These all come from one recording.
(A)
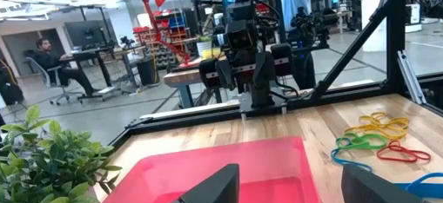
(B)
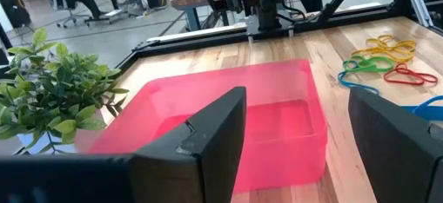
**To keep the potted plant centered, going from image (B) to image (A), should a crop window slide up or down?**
down

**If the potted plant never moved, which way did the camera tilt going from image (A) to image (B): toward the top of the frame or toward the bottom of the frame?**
toward the bottom of the frame

